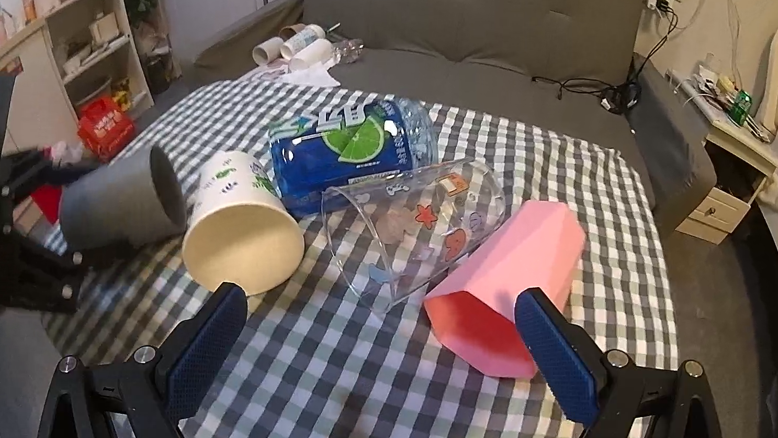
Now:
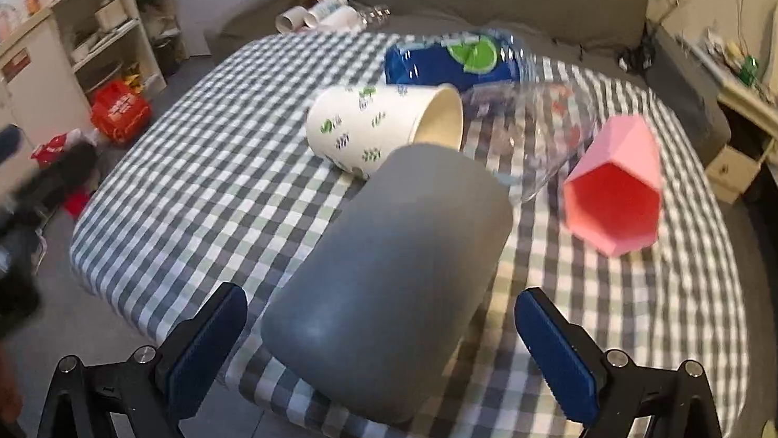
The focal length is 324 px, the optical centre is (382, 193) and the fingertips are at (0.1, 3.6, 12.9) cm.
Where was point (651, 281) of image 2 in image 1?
[534, 408]
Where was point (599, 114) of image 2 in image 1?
[530, 187]
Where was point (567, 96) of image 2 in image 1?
[465, 187]
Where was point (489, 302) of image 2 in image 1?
[322, 408]
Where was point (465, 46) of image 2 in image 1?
[345, 130]
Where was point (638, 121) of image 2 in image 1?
[562, 206]
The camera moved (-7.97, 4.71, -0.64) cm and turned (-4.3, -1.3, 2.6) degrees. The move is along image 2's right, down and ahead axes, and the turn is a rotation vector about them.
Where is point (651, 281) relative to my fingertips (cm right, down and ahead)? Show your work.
Match in image 1: (534, 408)
Lens distortion: too large to triangulate
Depth by eye ≈ 14.8 cm
Right of the camera ≈ 17.3 cm
Down from the camera ≈ 5.6 cm
From the fingertips = (right, down, depth) − fingertips = (17.3, 5.6, 14.8) − (0.1, 3.6, 12.9) = (17.2, 2.0, 1.9) cm
Between the fingers? no
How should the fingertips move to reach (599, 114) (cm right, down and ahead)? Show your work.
Match in image 1: (530, 187)
Lens distortion: too large to triangulate
Depth by eye ≈ 25.2 cm
Right of the camera ≈ 20.7 cm
Down from the camera ≈ -7.6 cm
From the fingertips = (right, down, depth) − fingertips = (20.7, -7.6, 25.2) − (0.1, 3.6, 12.9) = (20.6, -11.2, 12.3) cm
Between the fingers? no
